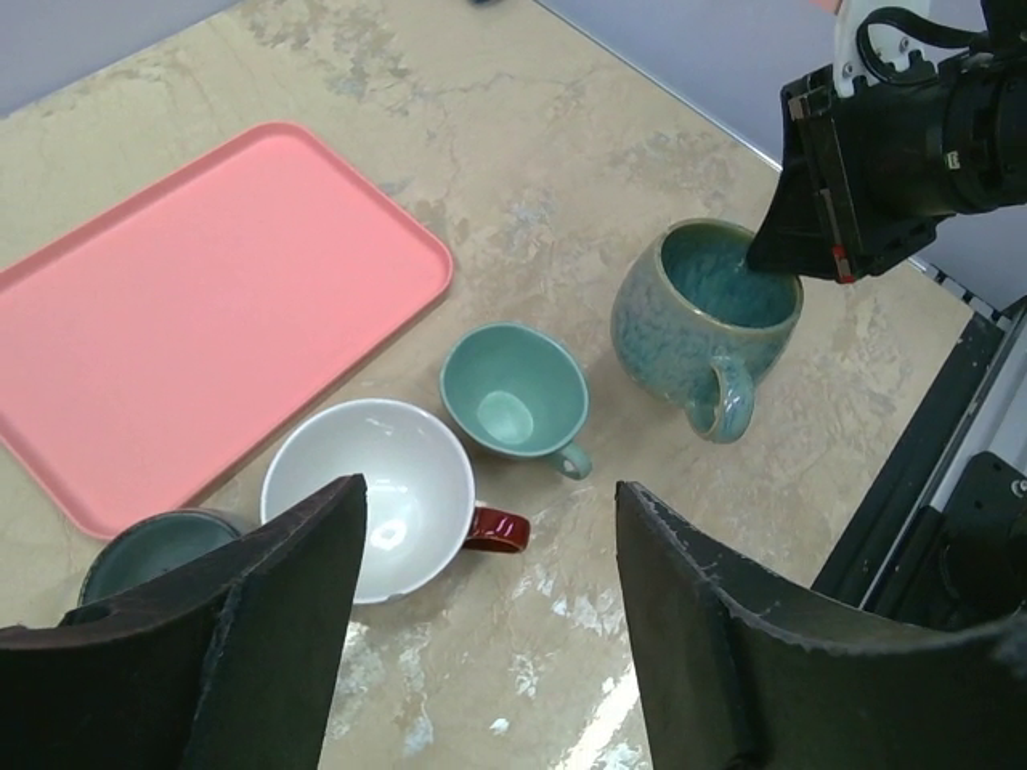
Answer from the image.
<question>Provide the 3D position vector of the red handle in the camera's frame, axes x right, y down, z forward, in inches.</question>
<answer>(-0.5, 3.0, 13.5)</answer>
